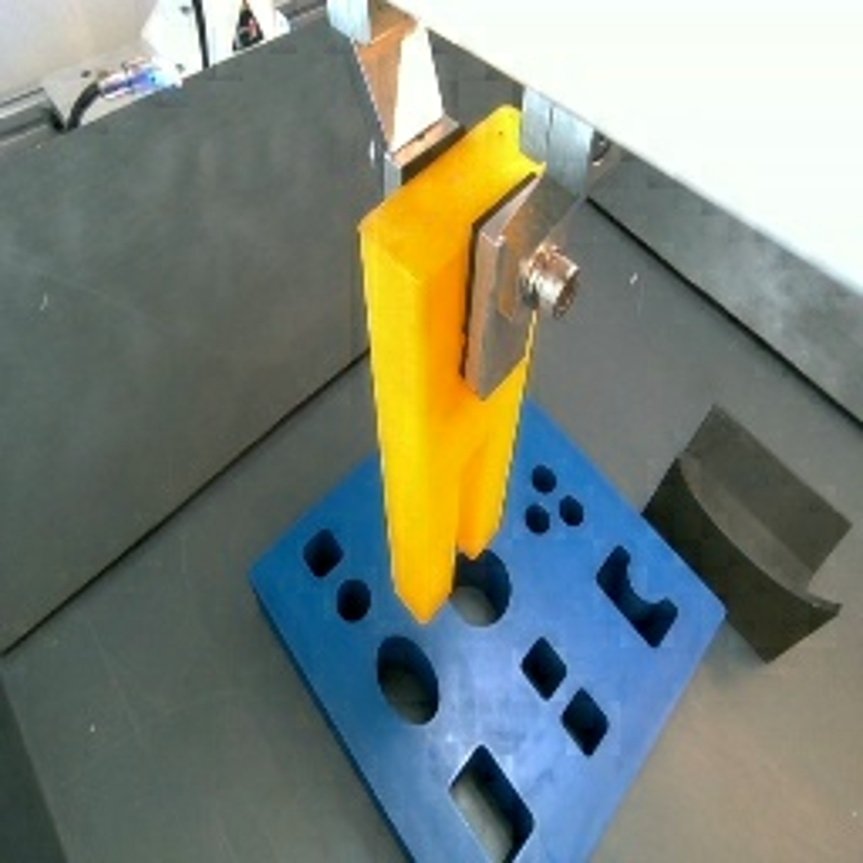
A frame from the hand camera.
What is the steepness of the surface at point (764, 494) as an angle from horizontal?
Around 57 deg
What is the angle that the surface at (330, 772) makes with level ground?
Around 0 deg
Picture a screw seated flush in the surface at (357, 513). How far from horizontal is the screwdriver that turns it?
Around 89 deg
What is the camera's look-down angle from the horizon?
Around 54 deg
